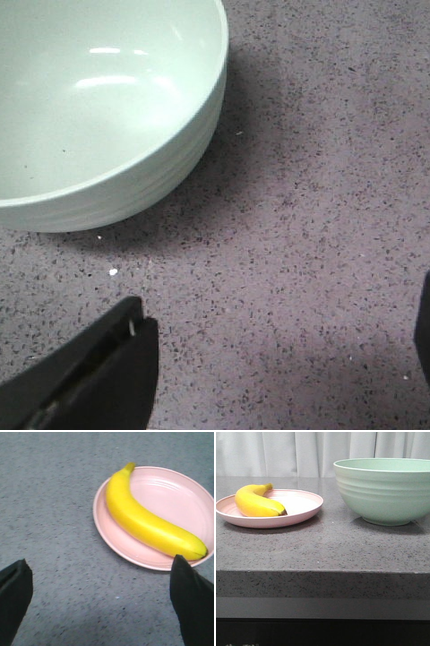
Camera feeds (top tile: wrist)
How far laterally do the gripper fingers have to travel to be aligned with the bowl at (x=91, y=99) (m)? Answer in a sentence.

The arm's lateral step to align the jaws with the bowl at (x=91, y=99) is 0.140 metres left.

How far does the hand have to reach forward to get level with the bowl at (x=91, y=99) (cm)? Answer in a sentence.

Along the gripper's pointing direction, the bowl at (x=91, y=99) lies ahead of the fingertips by 23.5 centimetres.

